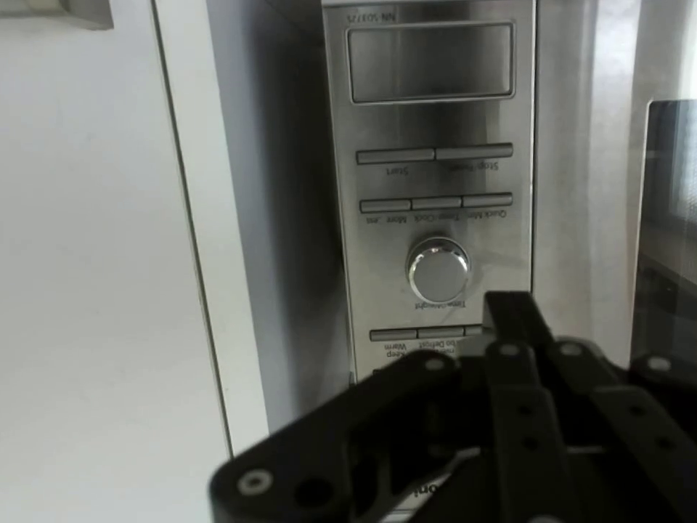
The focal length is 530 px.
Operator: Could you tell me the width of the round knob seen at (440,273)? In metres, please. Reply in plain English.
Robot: That'd be about 0.03 m.
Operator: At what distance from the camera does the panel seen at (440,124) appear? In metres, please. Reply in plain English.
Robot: Roughly 0.23 m from the viewpoint.
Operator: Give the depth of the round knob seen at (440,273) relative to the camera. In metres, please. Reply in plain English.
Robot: Around 0.24 m.
